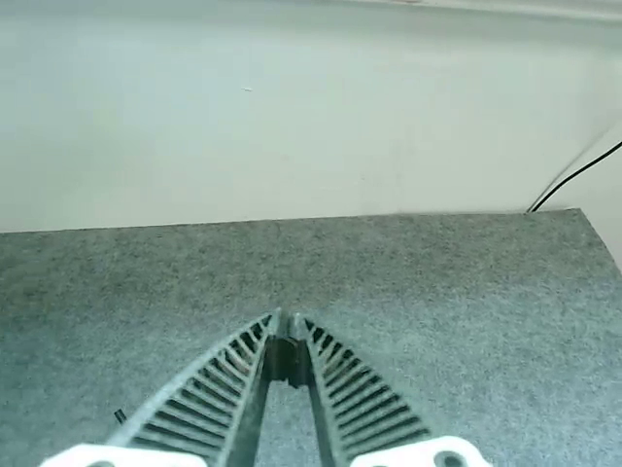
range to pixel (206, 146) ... 35.9 centimetres
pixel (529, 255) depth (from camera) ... 45.2 centimetres
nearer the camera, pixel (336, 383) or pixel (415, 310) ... pixel (336, 383)
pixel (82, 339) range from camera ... 35.0 centimetres
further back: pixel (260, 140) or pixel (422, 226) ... pixel (422, 226)
